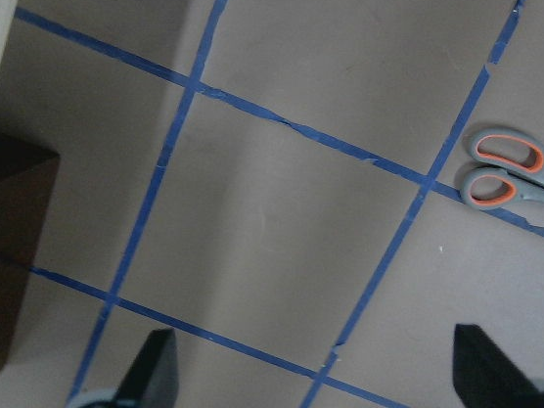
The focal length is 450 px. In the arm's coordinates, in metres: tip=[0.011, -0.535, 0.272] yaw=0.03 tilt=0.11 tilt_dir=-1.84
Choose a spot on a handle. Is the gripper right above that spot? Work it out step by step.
Handle: at (521, 190)
Where the gripper would land: (301, 176)
Offset right in the image ≈ 0.205 m
Offset up in the image ≈ -0.014 m
Image right, in the arm's axes = (cos(yaw), sin(yaw)) = (cos(0.03), sin(0.03)) = (1.000, 0.030)
Image up, in the arm's axes = (-sin(yaw), cos(yaw)) = (-0.030, 1.000)
Move = offset right × image right + offset up × image up = 0.205 × (1.000, 0.030) + (-0.014) × (-0.030, 1.000) = (0.205, -0.008) m
Target = tip + move = (0.011, -0.535) + (0.205, -0.008) = (0.216, -0.543) m
Distance to move = √(0.205² + (-0.008)²) = 0.205 m
Lined up (within 0.02 m)? 0.205 ≥ 0.02, so no
